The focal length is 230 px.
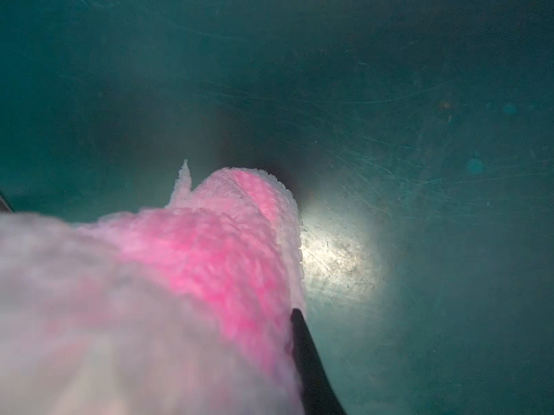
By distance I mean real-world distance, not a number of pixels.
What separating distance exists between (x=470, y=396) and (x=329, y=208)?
0.764 feet

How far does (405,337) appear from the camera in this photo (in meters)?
0.251

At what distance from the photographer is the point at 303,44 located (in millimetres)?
207

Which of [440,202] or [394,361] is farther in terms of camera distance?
[394,361]

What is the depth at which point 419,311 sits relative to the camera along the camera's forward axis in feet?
0.788

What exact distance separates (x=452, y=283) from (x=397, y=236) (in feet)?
0.213

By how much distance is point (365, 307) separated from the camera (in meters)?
0.255

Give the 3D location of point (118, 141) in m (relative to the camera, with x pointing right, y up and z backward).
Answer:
(-0.199, 0.077, -0.288)

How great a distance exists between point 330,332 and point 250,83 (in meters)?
0.269

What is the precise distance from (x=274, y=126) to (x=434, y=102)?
0.140m

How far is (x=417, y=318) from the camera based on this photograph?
0.242 m

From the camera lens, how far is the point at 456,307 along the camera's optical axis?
229 millimetres

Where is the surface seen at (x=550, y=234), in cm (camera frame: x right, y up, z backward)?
(22.6, -2.1, -19.5)

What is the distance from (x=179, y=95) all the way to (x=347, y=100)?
177 millimetres

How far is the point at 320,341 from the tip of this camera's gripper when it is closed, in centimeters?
21.5

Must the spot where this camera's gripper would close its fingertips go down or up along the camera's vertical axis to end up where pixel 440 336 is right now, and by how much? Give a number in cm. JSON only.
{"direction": "down", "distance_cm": 7.4}

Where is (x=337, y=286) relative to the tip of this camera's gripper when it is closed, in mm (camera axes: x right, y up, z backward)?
(66, -33, -161)

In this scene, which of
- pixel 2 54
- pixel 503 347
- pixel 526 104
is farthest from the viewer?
pixel 2 54

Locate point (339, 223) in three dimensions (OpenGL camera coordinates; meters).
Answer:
(0.064, -0.015, -0.239)

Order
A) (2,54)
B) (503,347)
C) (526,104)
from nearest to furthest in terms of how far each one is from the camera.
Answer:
(526,104)
(503,347)
(2,54)

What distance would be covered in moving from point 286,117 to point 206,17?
12.1 cm

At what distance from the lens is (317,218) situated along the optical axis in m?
0.244

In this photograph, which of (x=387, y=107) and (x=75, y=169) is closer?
(x=387, y=107)

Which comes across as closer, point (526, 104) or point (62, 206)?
point (526, 104)

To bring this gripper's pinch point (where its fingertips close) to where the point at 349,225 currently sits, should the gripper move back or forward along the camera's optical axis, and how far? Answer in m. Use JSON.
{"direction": "forward", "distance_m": 0.140}

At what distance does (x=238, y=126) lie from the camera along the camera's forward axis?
0.793 feet

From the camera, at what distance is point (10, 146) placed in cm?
34.4
